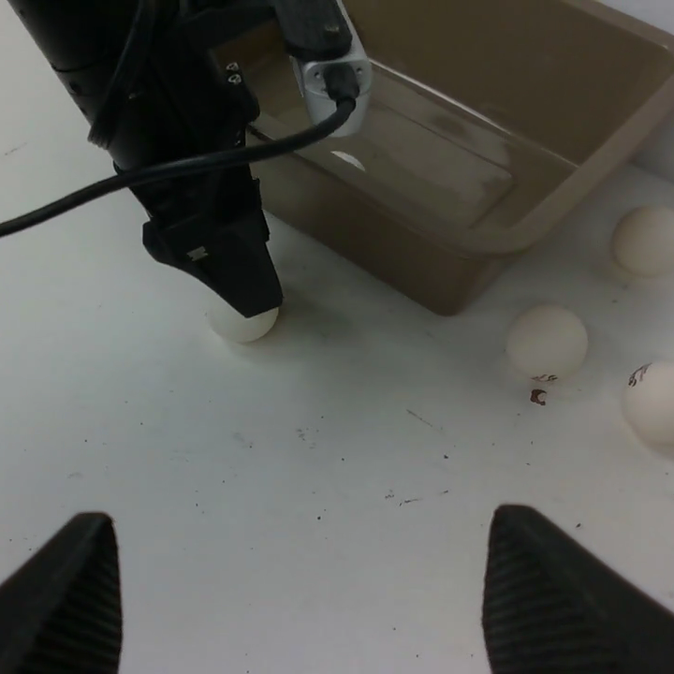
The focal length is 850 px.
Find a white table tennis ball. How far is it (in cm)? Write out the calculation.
Pixel: (652, 227)
Opposite edges: (650, 206), (650, 276)
Span in pixels = 276 - 206 = 70 px
True span ≈ 4.0 cm
Distance = focal length × true span / span in pixels = 850 × 4.0 / 70 = 48.6 cm
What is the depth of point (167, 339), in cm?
46.2
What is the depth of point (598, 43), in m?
0.510
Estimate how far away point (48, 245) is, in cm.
50.2
